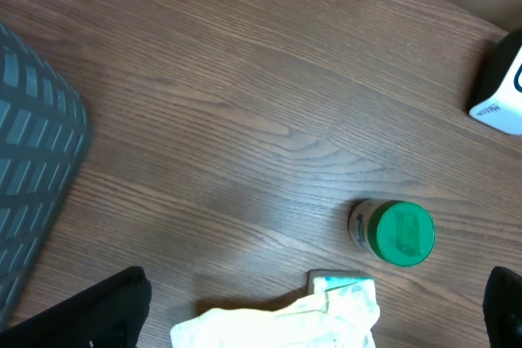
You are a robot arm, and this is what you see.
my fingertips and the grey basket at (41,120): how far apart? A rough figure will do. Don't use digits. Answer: two hundred thirty-eight millimetres
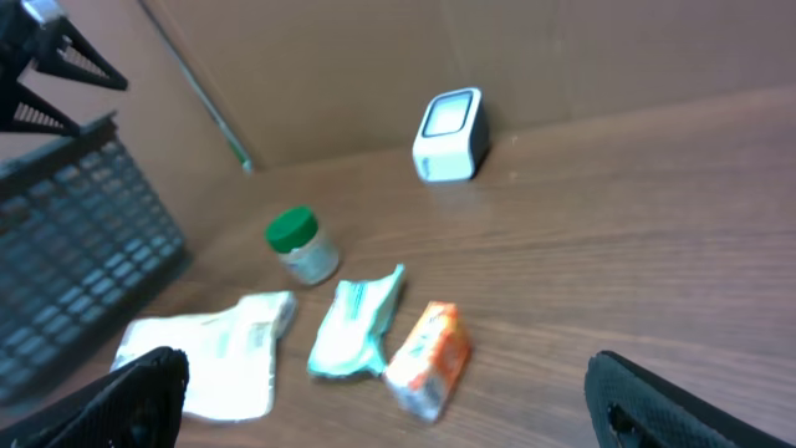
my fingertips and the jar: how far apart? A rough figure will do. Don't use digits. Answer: three hundred ninety-five millimetres
